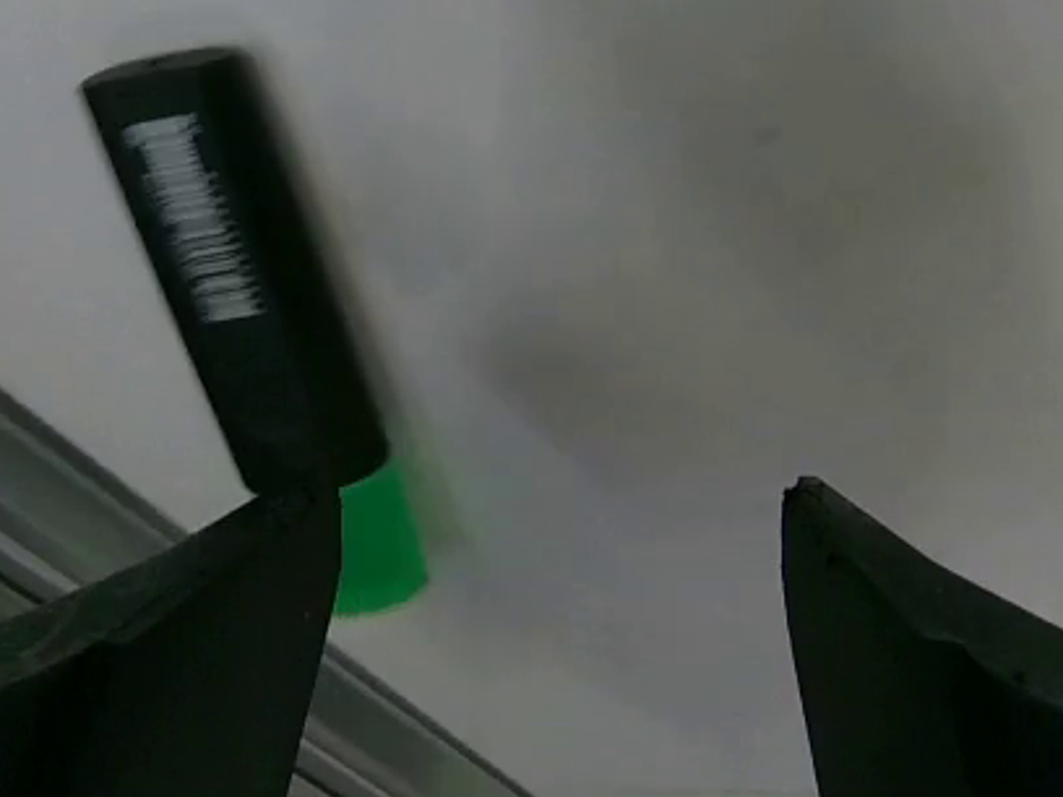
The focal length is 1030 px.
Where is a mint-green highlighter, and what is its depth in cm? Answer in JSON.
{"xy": [188, 126], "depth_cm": 14.8}
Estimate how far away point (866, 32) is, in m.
0.148
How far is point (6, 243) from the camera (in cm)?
17.0
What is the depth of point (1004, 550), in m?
0.208
